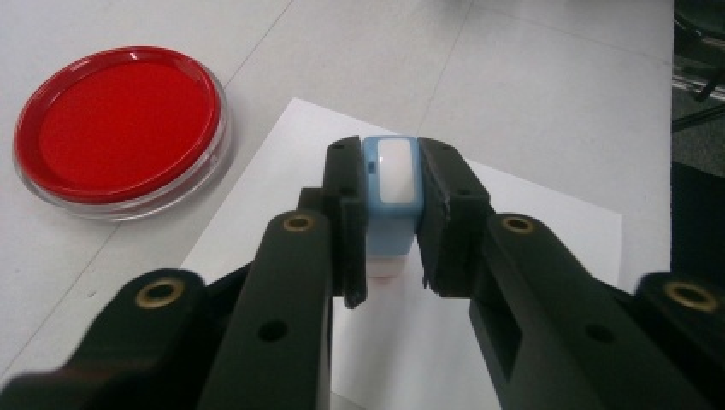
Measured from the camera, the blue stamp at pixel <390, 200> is 10 cm away.
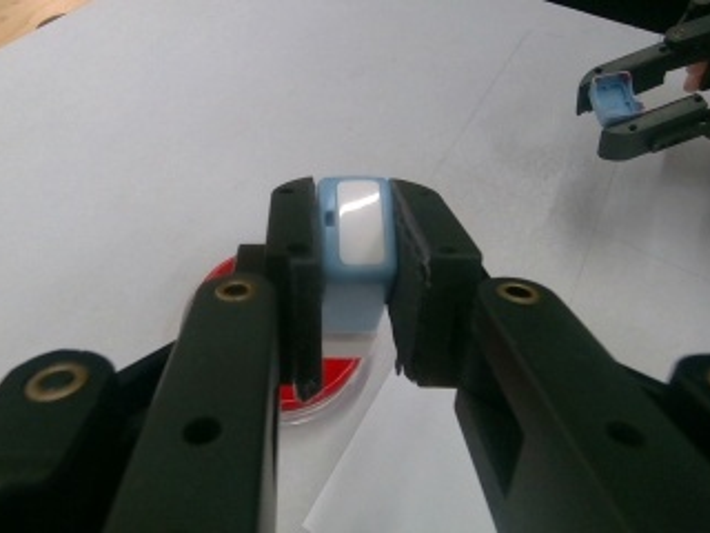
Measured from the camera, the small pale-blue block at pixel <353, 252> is 10 cm away.
